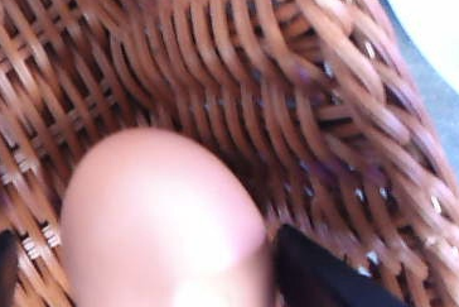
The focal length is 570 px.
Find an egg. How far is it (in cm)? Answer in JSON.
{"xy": [168, 262], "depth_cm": 11.0}
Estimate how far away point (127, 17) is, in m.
0.131
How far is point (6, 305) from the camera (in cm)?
11.0
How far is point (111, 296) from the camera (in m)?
0.114
